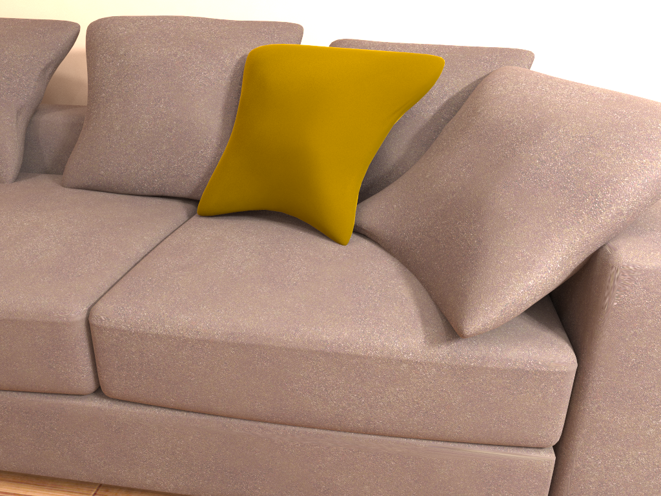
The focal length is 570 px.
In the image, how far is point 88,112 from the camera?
194 cm

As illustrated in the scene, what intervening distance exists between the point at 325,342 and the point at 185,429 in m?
0.41

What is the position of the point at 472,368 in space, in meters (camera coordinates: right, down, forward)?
(0.28, 0.24, 1.12)

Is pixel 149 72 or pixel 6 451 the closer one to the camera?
pixel 6 451

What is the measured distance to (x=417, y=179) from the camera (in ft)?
4.69

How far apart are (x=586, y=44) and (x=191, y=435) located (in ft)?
6.49

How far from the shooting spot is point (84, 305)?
125 cm

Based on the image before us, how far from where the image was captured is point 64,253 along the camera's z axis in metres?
1.43

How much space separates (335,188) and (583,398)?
2.46ft

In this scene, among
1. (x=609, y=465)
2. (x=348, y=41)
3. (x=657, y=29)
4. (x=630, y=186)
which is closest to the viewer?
(x=630, y=186)

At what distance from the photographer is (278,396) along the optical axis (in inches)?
47.8

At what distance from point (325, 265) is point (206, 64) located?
843 millimetres

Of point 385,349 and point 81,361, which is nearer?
point 385,349

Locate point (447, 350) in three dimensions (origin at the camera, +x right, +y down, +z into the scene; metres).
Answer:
(0.23, 0.20, 1.13)

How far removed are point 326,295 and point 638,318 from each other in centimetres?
61

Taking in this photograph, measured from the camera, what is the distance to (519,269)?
1.06 meters

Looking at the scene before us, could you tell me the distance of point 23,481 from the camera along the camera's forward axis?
1482 millimetres

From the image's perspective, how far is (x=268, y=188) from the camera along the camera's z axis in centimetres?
158

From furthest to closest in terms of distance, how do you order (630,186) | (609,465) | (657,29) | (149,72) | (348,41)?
(657,29), (348,41), (149,72), (609,465), (630,186)

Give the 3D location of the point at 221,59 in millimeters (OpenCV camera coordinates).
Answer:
(-347, -597, 1816)

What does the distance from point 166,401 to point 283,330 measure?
0.33 m

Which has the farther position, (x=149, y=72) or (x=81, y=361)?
(x=149, y=72)

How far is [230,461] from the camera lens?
1.32 m
